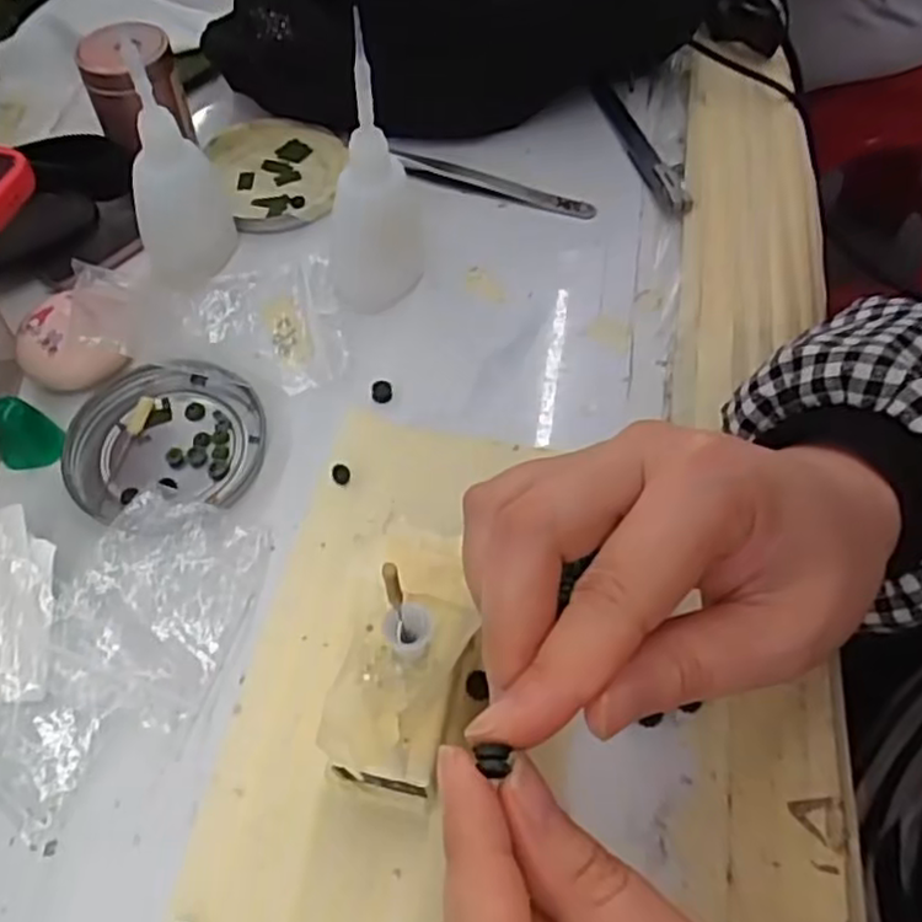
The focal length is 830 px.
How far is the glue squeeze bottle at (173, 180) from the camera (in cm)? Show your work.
Edge pixels: (126, 38), (203, 284)
Actual span ≈ 11.2 cm
Apparent span = √((203 - 126)² + (284 - 38)²) = 258 px
Depth = focal length · actual span / apparent span = 830 · 11.2 / 258 = 36.0 cm
